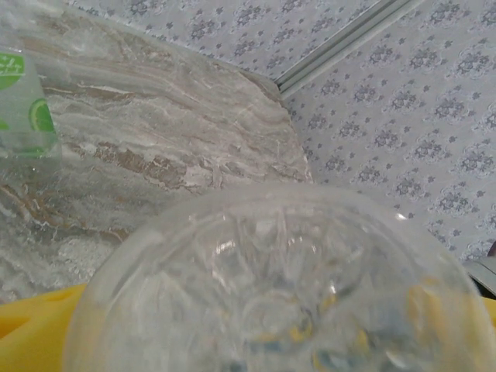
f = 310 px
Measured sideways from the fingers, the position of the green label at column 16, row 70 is 8 in to the left.
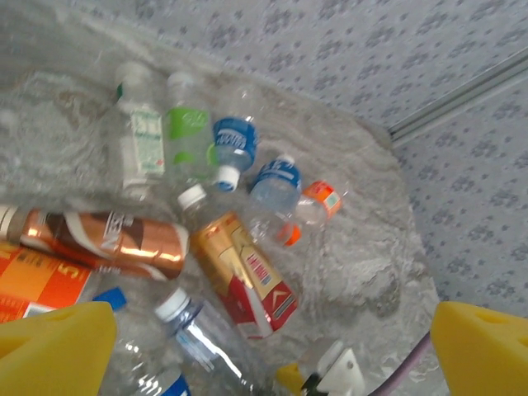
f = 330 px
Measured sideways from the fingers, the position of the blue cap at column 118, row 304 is 5 in to the left.
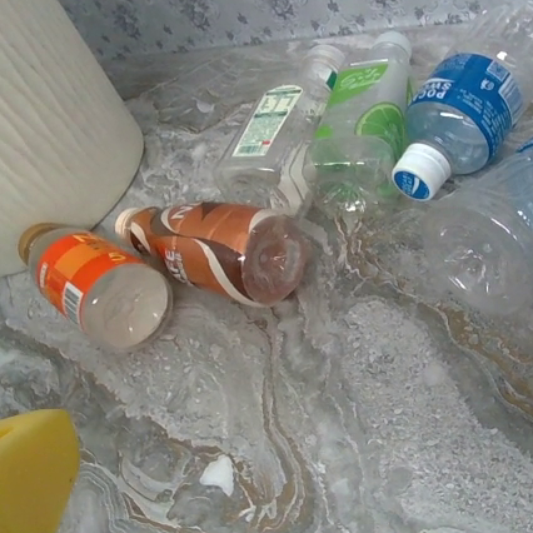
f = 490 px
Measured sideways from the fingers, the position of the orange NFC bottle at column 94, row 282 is 5 in to the left.
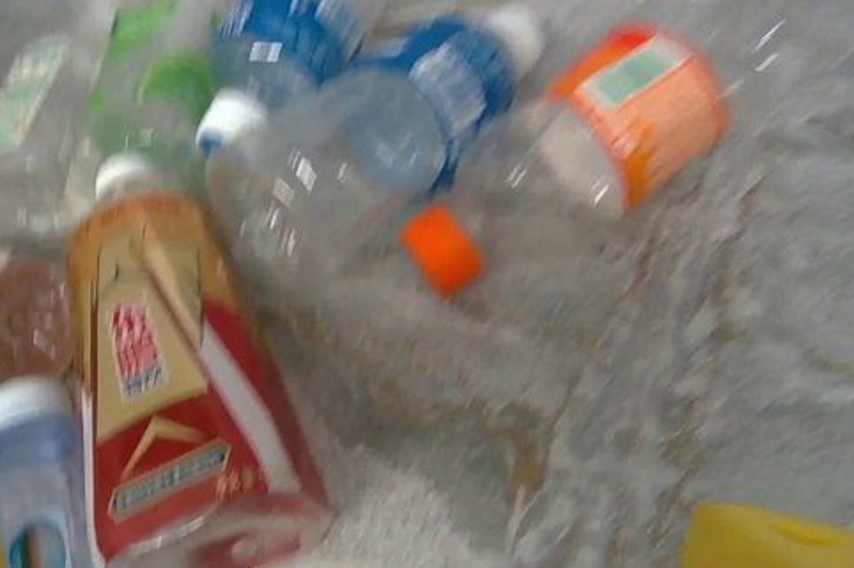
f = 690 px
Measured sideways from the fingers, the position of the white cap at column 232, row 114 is 2 in to the left.
